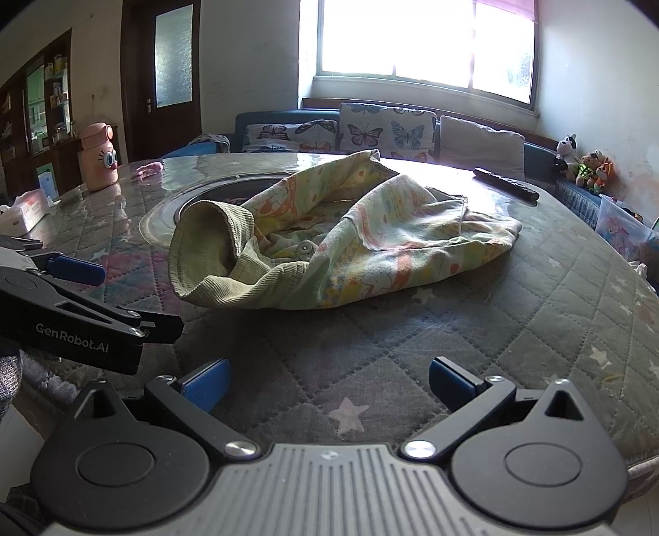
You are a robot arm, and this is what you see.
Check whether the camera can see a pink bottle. Yes.
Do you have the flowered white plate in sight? No.
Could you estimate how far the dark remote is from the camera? About 20.9 in.
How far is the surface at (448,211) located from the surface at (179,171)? About 20.9 in.
